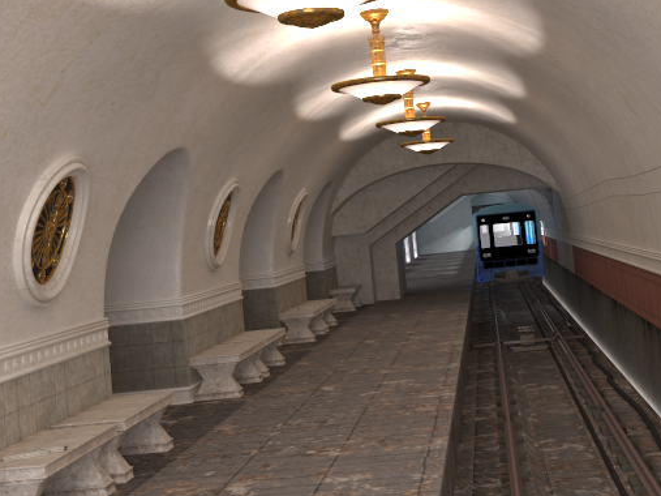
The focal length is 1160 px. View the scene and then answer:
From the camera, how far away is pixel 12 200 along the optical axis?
28.4 ft

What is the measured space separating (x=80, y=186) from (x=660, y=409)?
882cm

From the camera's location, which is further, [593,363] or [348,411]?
[593,363]

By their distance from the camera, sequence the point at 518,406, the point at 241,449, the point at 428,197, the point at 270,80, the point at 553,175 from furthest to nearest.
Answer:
the point at 428,197
the point at 553,175
the point at 518,406
the point at 270,80
the point at 241,449

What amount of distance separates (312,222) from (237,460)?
1577 cm

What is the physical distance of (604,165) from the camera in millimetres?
15480

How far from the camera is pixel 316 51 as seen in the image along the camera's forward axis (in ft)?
42.7

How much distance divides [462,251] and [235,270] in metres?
46.5

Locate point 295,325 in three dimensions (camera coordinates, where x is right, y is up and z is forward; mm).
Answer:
(-581, -1300, 19855)

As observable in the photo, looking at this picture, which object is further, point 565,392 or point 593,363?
point 593,363

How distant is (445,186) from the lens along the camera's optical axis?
2748 cm

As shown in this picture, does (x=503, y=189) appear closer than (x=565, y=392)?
No

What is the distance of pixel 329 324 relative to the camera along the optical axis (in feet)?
74.4

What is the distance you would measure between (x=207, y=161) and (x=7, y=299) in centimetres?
503

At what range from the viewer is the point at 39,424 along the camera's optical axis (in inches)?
370

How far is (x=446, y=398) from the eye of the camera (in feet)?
39.6

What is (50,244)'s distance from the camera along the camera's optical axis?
376 inches

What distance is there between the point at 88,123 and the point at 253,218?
10.3m

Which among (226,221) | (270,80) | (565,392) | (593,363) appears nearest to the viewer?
(270,80)

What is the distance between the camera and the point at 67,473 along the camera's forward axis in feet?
30.2

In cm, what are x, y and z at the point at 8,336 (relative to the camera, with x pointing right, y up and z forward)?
(-239, -64, 894)

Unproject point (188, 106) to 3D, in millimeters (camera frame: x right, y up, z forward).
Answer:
(-1403, 1405, 11533)

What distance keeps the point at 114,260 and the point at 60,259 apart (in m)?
4.04
